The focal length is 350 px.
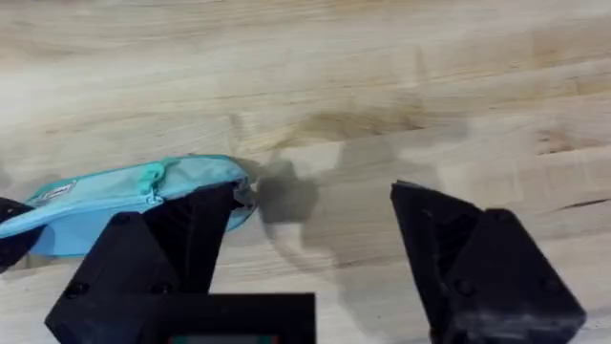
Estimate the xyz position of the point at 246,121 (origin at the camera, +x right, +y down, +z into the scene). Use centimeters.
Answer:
(-6.8, -4.9, 37.8)

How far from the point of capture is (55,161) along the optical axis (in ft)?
1.25

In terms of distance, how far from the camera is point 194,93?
0.38 meters

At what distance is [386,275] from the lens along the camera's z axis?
37.3cm

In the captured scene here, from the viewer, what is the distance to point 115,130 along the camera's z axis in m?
0.38

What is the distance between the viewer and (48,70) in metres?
0.38

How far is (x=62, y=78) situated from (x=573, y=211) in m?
0.57

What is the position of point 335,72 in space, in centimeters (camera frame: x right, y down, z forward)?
(2.8, -10.2, 37.6)

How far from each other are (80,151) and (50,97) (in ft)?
0.23

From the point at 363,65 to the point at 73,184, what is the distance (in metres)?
0.32

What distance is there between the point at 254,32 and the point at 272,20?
0.02 m

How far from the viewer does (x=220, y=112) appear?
1.243ft

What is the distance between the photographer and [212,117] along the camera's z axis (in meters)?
0.38

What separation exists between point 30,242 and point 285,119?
25.3 cm

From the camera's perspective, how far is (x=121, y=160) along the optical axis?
14.99 inches

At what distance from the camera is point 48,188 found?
0.36m

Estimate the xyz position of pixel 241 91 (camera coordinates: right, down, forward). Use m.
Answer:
(-0.074, -0.082, 0.379)

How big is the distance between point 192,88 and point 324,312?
281 millimetres
